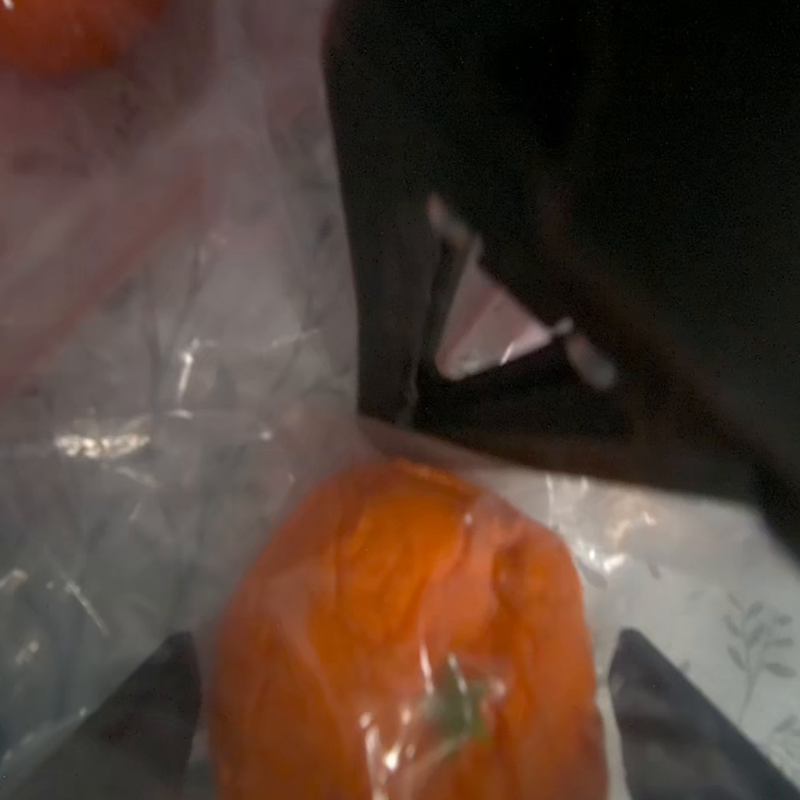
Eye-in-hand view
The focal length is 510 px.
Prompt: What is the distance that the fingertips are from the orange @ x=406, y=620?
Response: Roughly 0.9 inches.

